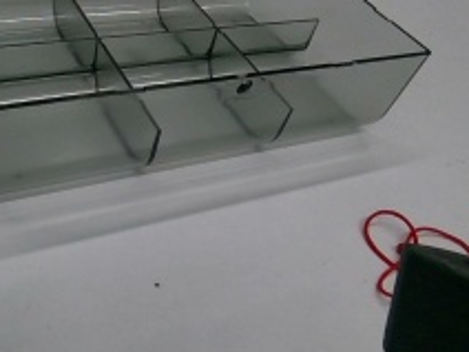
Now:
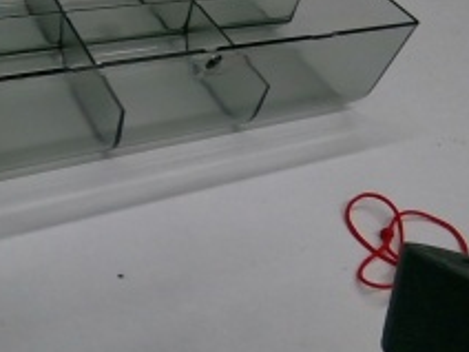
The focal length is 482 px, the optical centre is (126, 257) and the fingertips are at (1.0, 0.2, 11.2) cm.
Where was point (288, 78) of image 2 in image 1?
[308, 103]
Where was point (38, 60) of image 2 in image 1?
[72, 83]
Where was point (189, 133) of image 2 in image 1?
[215, 153]
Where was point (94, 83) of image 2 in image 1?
[130, 105]
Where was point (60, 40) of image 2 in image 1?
[94, 64]
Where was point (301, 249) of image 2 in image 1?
[324, 261]
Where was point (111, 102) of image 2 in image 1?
[148, 123]
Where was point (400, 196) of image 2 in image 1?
[415, 213]
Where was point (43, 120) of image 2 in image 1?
[82, 139]
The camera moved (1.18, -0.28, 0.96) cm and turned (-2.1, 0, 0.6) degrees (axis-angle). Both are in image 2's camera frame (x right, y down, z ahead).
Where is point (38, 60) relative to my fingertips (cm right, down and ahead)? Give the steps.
Match in image 1: (72, 83)
Lens distortion: small
Without the rotation = (72, 83) rotated by (2.1, 0, -0.6) degrees = (69, 63)
Disparity in x = 69 − 38 = 31 px
Pixels from centre = 69 − 126 = -57 px
Depth = (focal length × move right − pixels from centre × move ahead) ÷ disparity = (482 × 1.18 − (-57) × 0.96) ÷ 31 = (568.76 − (-54.72)) ÷ 31 = 623.48 ÷ 31 = 20.1 cm
Right of the camera = (x − centre x) × depth ÷ focal length = (38 − 126) × 20.1 ÷ 482 = -3.7 cm
Down from the camera = (y − centre y) × depth ÷ focal length = (60 − 257) × 20.1 ÷ 482 = -8.2 cm
From the fingertips = (right, down, depth) − fingertips = (-3.7, -8.2, 20.1) − (1.0, 0.2, 11.2) = (-4.7, -8.4, 8.9) cm
Would closing now pinch that exact spot? no
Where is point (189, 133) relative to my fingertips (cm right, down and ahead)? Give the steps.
Match in image 1: (215, 153)
Lens distortion: small
Without the rotation = (215, 153) rotated by (2.1, 0, -0.6) degrees = (215, 133)
Disparity in x = 215 − 189 = 26 px
Pixels from centre = 215 − 126 = 89 px
Depth = (focal length × move right − pixels from centre × move ahead) ÷ disparity = (482 × 1.18 − 89 × 0.96) ÷ 26 = (568.76 − 85.44) ÷ 26 = 483.32 ÷ 26 = 18.6 cm
Right of the camera = (x − centre x) × depth ÷ focal length = (189 − 126) × 18.6 ÷ 482 = 2.4 cm
Down from the camera = (y − centre y) × depth ÷ focal length = (133 − 257) × 18.6 ÷ 482 = -4.8 cm
From the fingertips = (right, down, depth) − fingertips = (2.4, -4.8, 18.6) − (1.0, 0.2, 11.2) = (1.4, -5.0, 7.4) cm
Would closing now pinch that exact spot? no
